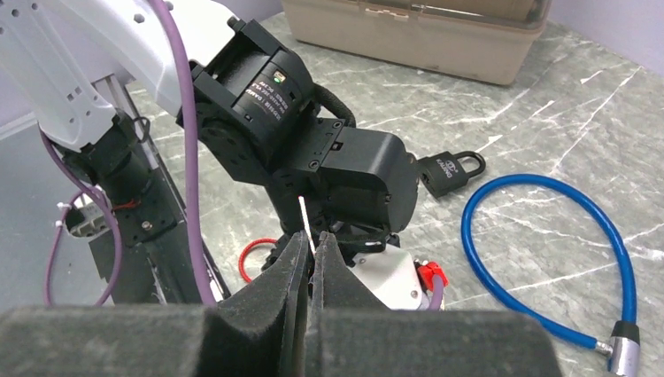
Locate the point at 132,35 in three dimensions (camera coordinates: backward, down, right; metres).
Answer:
(-0.213, -0.085, -0.112)

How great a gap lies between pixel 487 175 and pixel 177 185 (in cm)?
44.1

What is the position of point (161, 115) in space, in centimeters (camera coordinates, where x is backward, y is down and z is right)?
(-65.5, -12.4, -29.3)

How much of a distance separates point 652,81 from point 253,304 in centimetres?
74.4

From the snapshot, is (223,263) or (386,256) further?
(223,263)

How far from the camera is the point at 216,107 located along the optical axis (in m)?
0.221

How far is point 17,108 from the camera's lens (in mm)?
670

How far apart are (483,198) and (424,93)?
209 mm

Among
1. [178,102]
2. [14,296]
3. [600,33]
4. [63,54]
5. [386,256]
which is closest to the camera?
[178,102]

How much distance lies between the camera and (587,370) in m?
0.382

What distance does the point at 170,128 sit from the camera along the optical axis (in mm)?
636

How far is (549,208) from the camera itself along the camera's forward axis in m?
0.485

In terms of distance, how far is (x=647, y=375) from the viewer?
375 mm

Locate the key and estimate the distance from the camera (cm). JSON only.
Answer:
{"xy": [302, 215], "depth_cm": 29.4}

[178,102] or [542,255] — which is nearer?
[178,102]

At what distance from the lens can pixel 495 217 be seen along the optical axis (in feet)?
1.595

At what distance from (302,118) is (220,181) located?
328 millimetres

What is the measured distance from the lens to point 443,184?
19.36 inches
